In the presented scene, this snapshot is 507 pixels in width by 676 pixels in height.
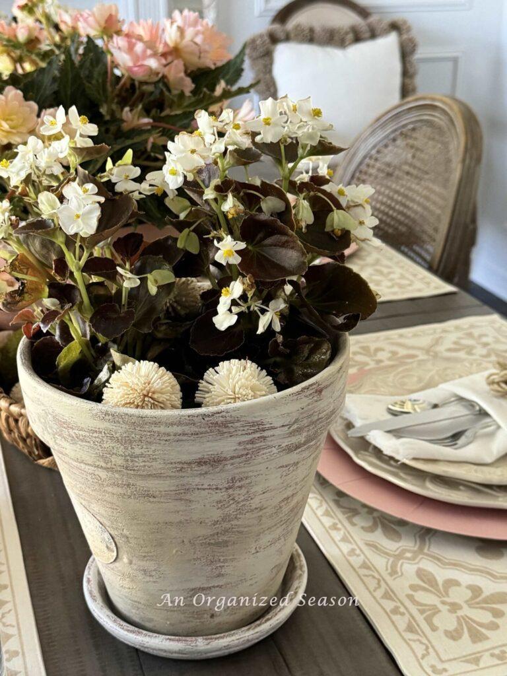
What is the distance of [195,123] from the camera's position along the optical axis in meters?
0.78

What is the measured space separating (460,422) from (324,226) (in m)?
0.31

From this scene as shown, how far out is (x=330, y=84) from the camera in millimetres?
2895

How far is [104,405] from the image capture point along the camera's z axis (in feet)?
1.17

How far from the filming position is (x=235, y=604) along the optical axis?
45 cm

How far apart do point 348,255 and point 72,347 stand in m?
0.85

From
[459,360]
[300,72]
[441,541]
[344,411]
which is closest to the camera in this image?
[441,541]

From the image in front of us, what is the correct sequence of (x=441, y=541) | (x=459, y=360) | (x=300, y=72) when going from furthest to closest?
(x=300, y=72) > (x=459, y=360) > (x=441, y=541)

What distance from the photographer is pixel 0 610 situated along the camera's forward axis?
0.50 m

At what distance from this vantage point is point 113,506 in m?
0.39

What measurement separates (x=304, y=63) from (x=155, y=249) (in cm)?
265

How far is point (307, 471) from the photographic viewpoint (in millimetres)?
419

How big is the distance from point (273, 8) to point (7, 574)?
118 inches

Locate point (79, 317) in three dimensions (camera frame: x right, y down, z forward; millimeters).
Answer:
(-106, -13, 431)

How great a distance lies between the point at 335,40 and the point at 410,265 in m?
2.05

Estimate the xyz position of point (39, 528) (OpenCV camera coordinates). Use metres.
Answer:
(-0.18, 0.16, 0.59)

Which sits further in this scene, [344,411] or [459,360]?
[459,360]

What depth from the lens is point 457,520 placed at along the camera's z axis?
568 millimetres

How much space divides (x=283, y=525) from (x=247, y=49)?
2.76 metres

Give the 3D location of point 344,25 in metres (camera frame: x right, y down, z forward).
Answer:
(0.38, -1.31, 2.98)

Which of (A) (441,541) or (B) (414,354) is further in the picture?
(B) (414,354)

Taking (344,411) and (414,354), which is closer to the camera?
(344,411)

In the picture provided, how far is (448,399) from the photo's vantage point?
2.33 ft
